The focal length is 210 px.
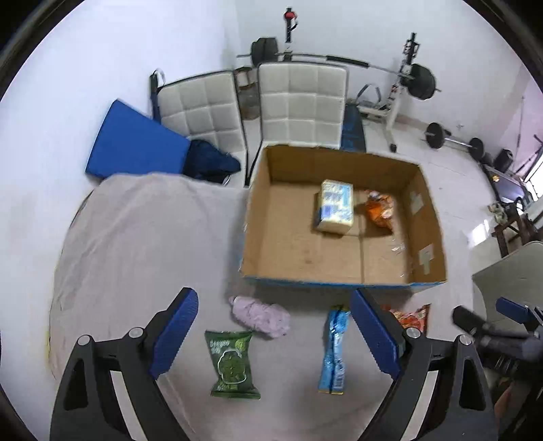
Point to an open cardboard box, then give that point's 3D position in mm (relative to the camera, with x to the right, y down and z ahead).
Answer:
(258, 217), at (-26, -20, 361)

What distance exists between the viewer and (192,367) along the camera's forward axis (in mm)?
289

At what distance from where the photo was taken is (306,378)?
28.2 centimetres

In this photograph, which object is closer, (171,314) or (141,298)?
(171,314)

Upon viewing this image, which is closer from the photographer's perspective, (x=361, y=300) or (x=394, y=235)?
(x=361, y=300)

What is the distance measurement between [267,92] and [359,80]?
4.188ft

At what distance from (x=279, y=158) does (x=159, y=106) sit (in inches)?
28.20

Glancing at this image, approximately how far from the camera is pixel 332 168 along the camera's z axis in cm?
40.4

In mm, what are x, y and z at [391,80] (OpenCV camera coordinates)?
(1069, -1347, 1296)

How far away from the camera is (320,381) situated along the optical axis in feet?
0.907

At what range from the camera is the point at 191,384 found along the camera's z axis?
272mm

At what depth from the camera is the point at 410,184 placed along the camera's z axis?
0.384 meters

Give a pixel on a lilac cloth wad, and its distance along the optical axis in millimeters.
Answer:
(260, 314), 311 millimeters

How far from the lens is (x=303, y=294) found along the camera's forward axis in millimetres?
349

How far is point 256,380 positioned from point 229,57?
6.295ft

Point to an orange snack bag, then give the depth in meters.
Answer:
[380, 212], 0.370 meters

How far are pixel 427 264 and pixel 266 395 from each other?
0.367 meters

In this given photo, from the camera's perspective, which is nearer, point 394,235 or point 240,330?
point 240,330

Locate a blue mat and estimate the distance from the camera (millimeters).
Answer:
(132,144), 584 millimeters

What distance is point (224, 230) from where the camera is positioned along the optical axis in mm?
414

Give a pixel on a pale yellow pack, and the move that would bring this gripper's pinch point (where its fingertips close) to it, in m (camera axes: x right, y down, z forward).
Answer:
[335,206], offset (0.116, -0.077, 0.246)

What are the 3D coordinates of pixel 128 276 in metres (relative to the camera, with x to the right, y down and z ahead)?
(-0.317, 0.104, 0.367)

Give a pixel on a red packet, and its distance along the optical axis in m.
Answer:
[412,317], 0.290 m
